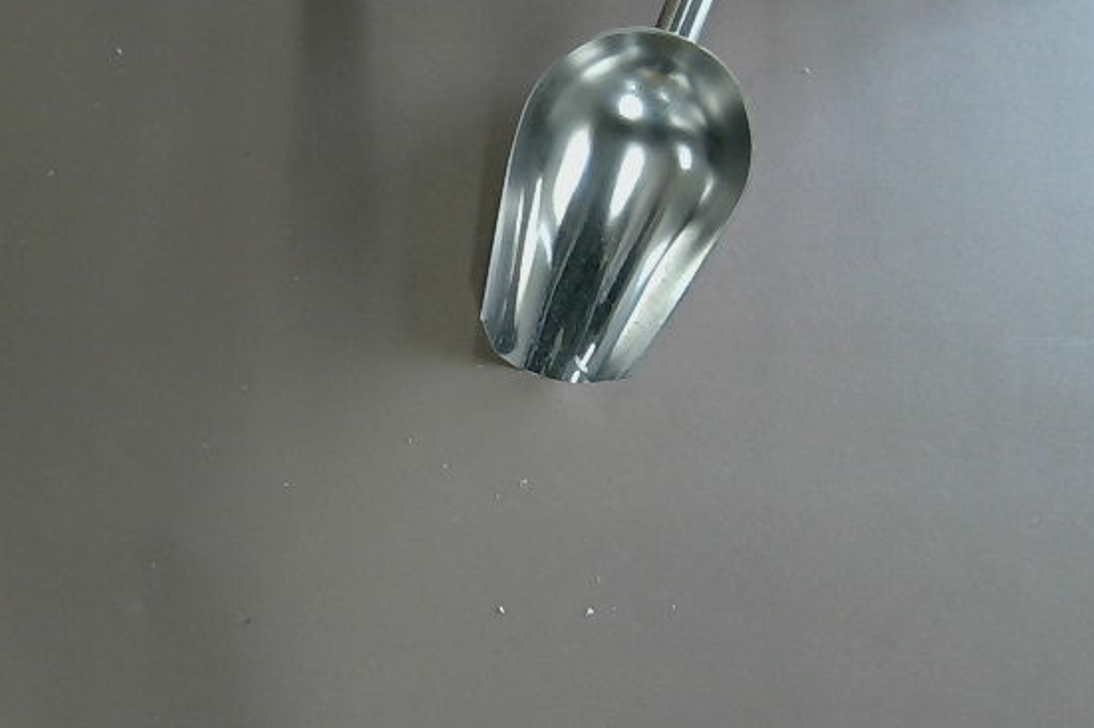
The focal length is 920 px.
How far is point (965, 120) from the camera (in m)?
0.434
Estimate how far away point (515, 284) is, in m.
0.374
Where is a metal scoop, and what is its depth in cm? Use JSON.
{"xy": [628, 161], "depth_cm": 38.0}
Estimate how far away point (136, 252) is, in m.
0.374
